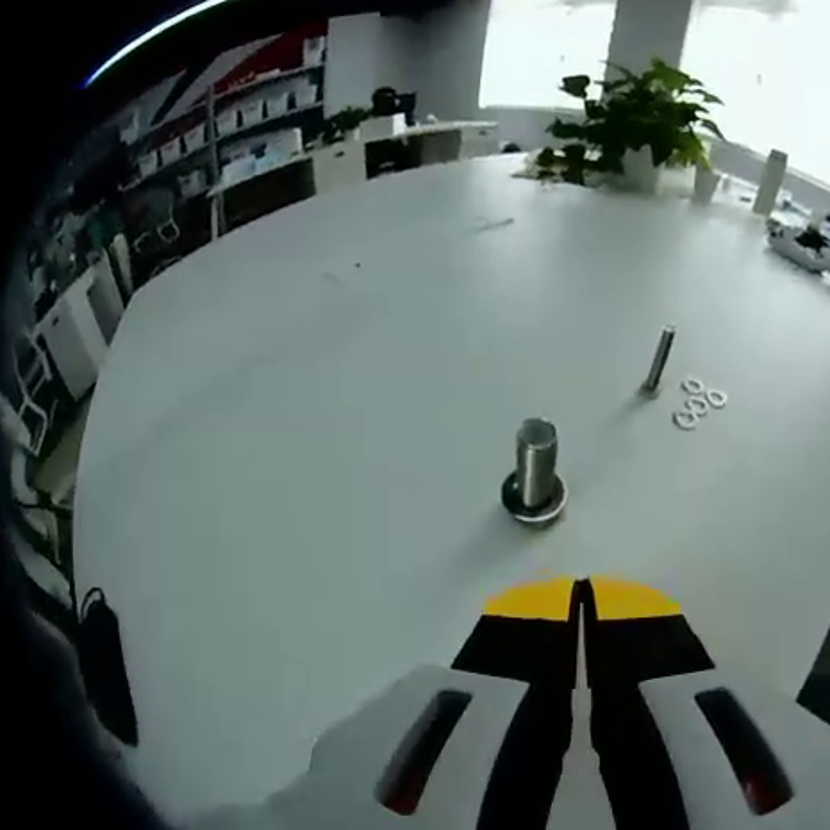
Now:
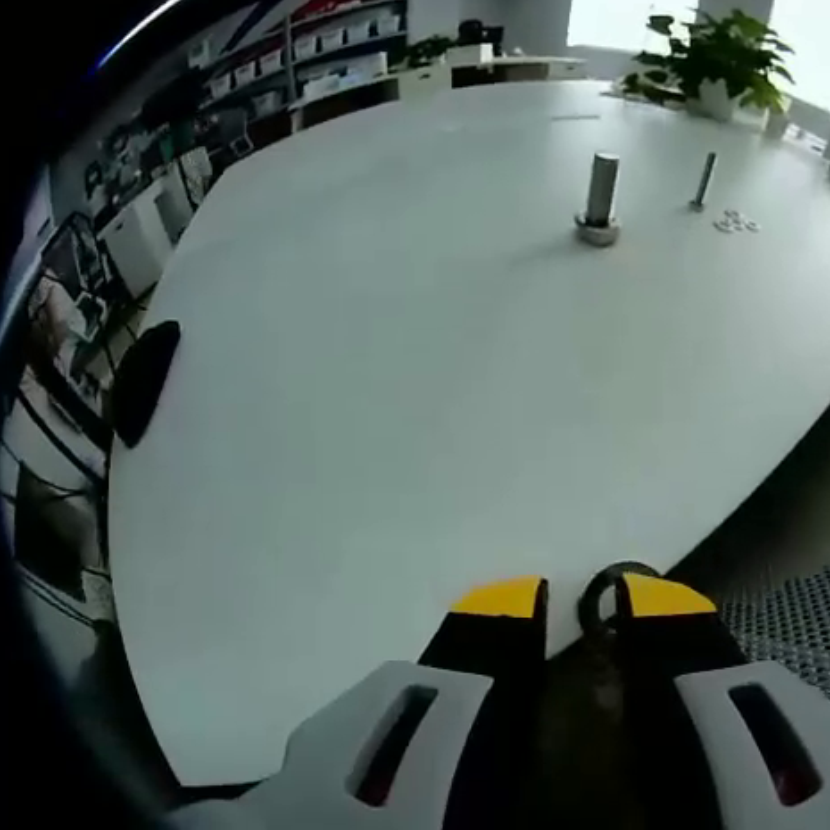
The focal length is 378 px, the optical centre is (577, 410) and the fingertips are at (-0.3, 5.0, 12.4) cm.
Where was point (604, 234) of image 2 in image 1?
[546, 514]
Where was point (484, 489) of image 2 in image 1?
out of view
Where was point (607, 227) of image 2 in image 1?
[549, 503]
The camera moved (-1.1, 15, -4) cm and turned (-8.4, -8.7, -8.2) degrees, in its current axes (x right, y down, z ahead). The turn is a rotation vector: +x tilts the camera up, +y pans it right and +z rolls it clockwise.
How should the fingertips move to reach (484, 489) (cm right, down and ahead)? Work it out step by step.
In image 1: out of view, so can't triangulate
Estimated depth: about 14.8 cm
Right of the camera: about -3.8 cm
Down from the camera: about 3.2 cm
Offset = (right, down, depth) - fingertips = (-3.8, 3.2, 14.8) - (-0.3, 5.0, 12.4) = (-3.5, -1.8, 2.4) cm
Between the fingers? no
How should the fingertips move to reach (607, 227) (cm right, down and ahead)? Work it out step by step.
In image 1: (549, 503)
Lens distortion: too large to triangulate
Estimated depth: about 24.7 cm
Right of the camera: about 2.2 cm
Down from the camera: about -13.0 cm
Offset = (right, down, depth) - fingertips = (2.2, -13.0, 24.7) - (-0.3, 5.0, 12.4) = (2.5, -18.0, 12.3) cm
Between the fingers? no
